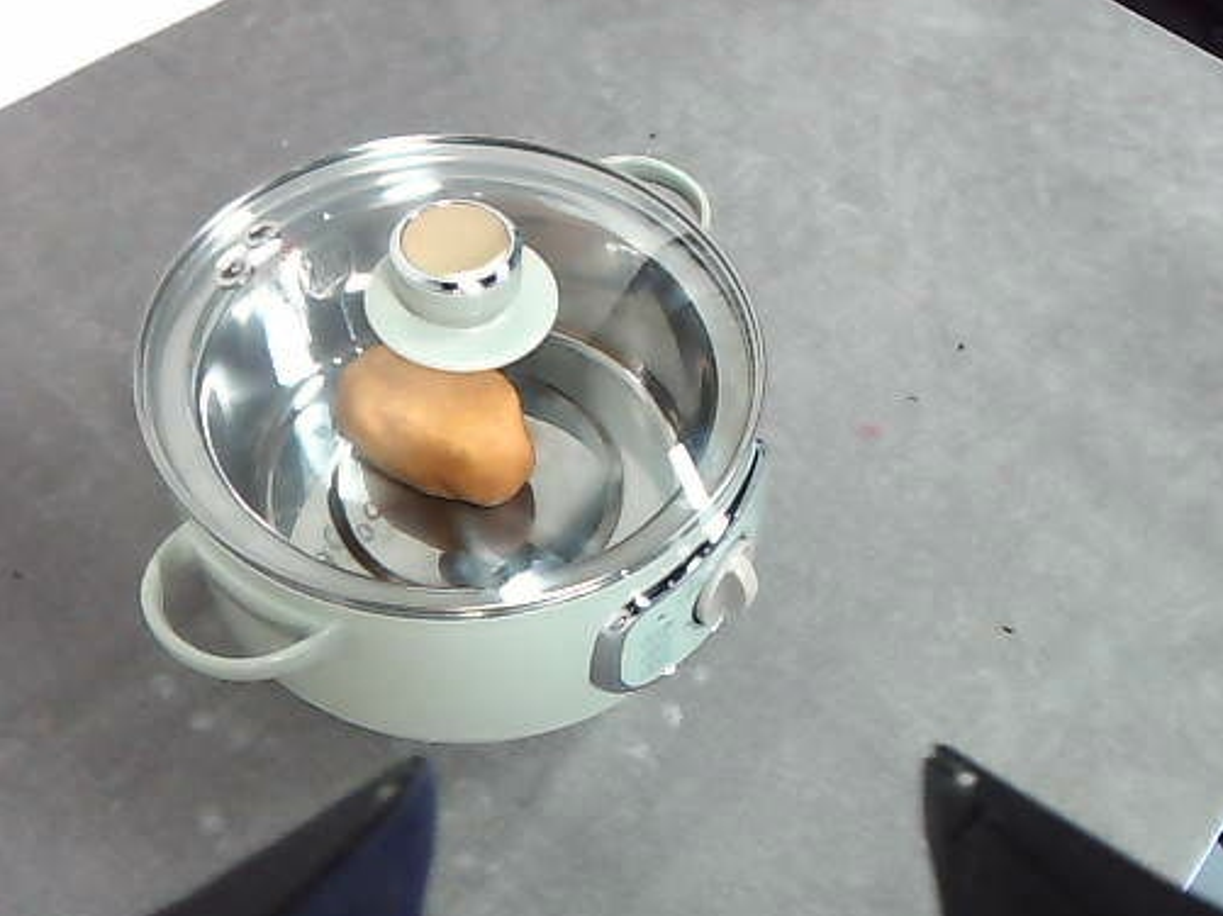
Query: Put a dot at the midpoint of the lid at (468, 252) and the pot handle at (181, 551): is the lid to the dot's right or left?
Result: right
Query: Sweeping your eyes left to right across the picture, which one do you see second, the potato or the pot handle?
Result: the potato
